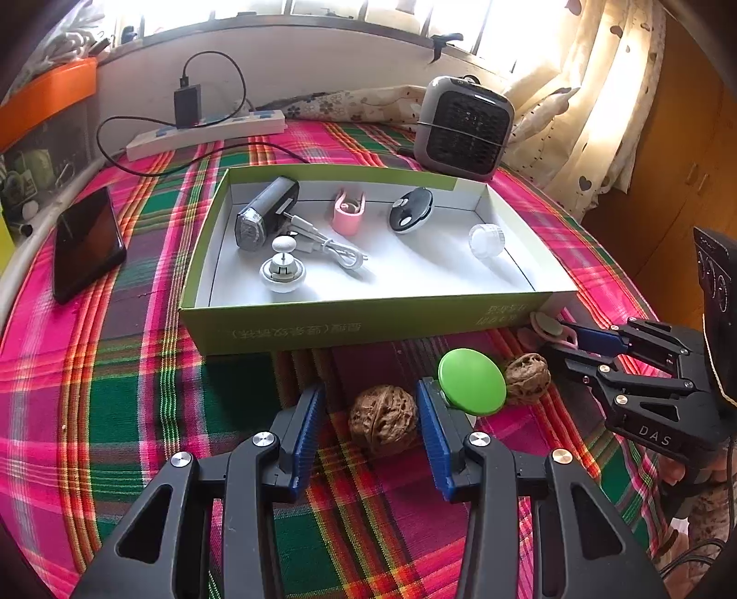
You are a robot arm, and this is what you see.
> The surface at (x=229, y=221) is further than the brown wrinkly walnut located at (x=382, y=425) by how much? Use centimeters.
Taking the brown wrinkly walnut located at (x=382, y=425) as the reference, the surface at (x=229, y=221) is farther away by 8.7cm.
> Depth of the surface at (x=475, y=120) from the viewer? Use centimeters.
Seen from the camera, the surface at (x=475, y=120) lies at a depth of 26.8cm.
> Give the range difference of the surface at (x=396, y=107) relative to the surface at (x=323, y=151). Use centimeters.
How much farther the surface at (x=396, y=107) is than the surface at (x=323, y=151) from the camera: 10.9cm.
> What's the camera depth reading for the surface at (x=194, y=377)? Use centimeters.
From the viewpoint of this photo, the surface at (x=194, y=377) is 11.7cm away.
> Could you figure out which of the surface at (x=357, y=176) and the surface at (x=464, y=530) is farther away?
For the surface at (x=357, y=176) versus the surface at (x=464, y=530), the deeper object is the surface at (x=357, y=176).
> Distance of the brown wrinkly walnut located at (x=382, y=425) relative to the surface at (x=323, y=151)? Use centimeters.
Straight-line distance, the surface at (x=323, y=151) to the brown wrinkly walnut located at (x=382, y=425): 32.2cm.
